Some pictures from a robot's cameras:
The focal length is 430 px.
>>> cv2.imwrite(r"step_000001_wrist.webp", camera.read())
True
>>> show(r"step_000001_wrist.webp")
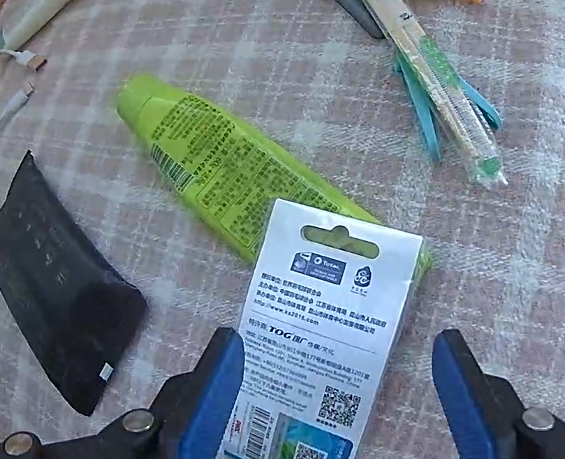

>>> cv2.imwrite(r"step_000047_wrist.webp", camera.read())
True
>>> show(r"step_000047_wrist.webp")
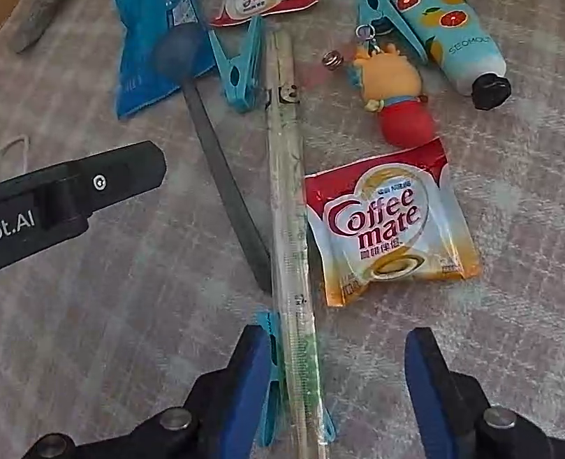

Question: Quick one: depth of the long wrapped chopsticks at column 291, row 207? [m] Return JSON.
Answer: {"value_m": 0.173}

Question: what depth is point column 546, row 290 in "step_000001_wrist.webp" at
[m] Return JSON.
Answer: {"value_m": 0.128}

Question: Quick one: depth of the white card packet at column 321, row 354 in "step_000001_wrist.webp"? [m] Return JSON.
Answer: {"value_m": 0.141}

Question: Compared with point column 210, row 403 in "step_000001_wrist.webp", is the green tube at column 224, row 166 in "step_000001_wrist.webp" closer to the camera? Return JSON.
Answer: {"value": false}

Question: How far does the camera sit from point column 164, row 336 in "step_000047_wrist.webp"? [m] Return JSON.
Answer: {"value_m": 0.189}

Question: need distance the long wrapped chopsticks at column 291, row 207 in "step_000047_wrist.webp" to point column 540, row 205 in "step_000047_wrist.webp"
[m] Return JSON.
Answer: {"value_m": 0.099}

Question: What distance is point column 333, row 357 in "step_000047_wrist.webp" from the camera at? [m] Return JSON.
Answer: {"value_m": 0.159}

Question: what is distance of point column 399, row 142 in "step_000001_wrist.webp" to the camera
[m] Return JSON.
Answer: {"value_m": 0.157}

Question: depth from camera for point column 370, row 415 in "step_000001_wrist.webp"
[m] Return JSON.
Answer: {"value_m": 0.136}

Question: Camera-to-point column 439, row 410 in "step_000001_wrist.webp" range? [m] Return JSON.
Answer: {"value_m": 0.135}

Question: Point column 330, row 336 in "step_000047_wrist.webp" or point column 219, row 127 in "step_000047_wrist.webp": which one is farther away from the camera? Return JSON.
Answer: {"value": "point column 219, row 127 in \"step_000047_wrist.webp\""}

